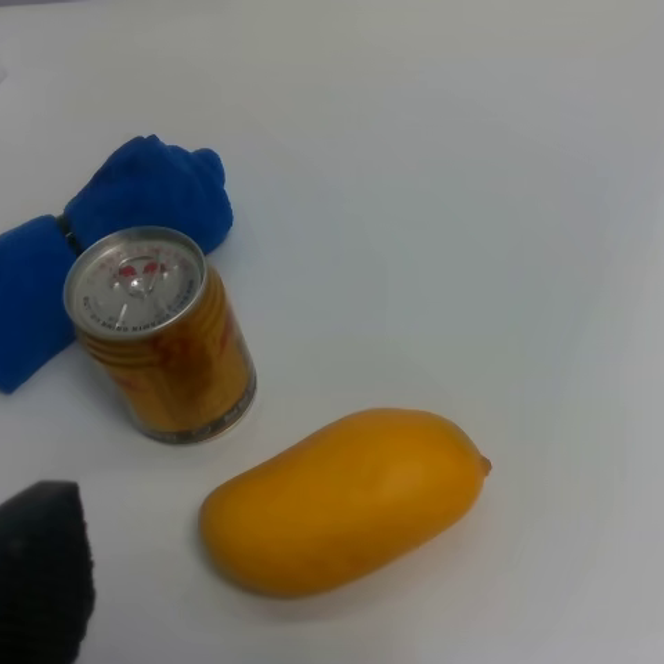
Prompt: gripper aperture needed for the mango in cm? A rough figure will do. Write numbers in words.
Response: six centimetres

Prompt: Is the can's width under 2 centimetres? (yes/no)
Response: no

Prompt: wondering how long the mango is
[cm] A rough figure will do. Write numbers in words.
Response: twelve centimetres

